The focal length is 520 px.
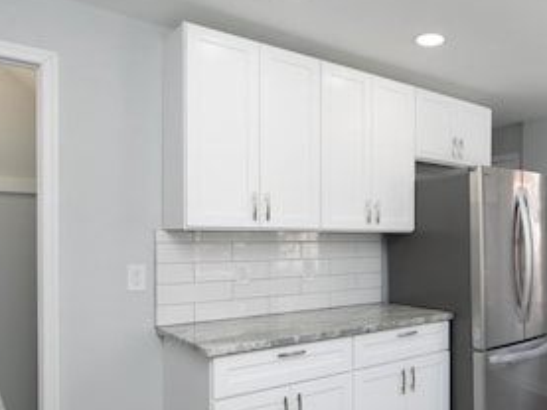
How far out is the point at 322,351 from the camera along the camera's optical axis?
2.47 meters

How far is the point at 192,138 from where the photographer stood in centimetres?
257

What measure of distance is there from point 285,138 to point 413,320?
1.19 m

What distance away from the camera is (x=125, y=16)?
2772 mm

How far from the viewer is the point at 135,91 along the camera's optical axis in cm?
277

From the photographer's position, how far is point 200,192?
101 inches

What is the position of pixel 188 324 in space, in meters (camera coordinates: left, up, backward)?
(0.39, -0.61, -2.77)

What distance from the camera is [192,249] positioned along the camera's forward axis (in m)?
2.83

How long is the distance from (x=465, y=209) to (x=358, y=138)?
0.73 meters

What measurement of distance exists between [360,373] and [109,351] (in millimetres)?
1167

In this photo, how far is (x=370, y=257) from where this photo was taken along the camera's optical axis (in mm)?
3390

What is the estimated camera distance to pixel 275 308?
302 centimetres

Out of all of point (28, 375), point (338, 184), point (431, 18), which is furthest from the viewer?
point (28, 375)

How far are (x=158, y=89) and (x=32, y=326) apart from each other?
5.60ft

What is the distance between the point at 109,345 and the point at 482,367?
1908 millimetres

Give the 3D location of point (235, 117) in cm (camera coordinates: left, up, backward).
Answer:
(14, 41, -266)

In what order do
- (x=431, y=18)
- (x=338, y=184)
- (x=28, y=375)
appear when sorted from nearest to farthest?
(x=431, y=18), (x=338, y=184), (x=28, y=375)

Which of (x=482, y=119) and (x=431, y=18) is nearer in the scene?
(x=431, y=18)

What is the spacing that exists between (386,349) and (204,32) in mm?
1778

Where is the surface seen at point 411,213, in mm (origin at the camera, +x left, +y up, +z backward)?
(-868, -54, -3141)

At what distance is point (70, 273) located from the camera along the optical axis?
2.58 m

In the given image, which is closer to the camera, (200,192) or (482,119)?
(200,192)

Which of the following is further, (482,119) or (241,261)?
(482,119)
